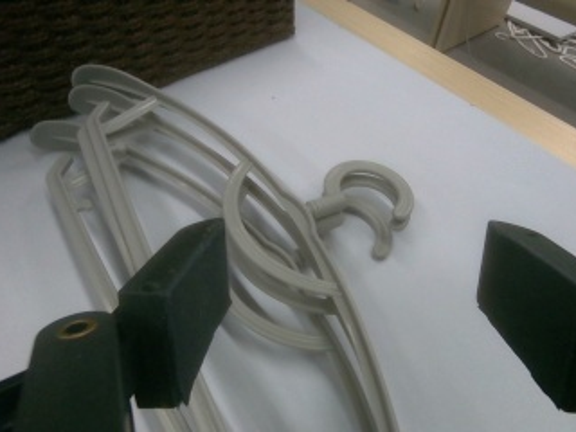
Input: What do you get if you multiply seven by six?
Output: Seven multiplied by six is 42.
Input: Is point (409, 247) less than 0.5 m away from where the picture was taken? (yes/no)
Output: Yes.
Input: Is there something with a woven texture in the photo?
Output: Yes, there is a woven item at the top left.
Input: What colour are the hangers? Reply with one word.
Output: Grey
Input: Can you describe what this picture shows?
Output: A few plastic clothes hangers lie in a pile on a pale tabletop beside a dark woven basket, with dark gripper fingers in the foreground.
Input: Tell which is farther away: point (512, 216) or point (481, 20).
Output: point (481, 20)
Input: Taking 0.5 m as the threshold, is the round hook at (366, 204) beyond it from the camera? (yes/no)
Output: No.
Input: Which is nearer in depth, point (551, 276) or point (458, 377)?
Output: point (551, 276)
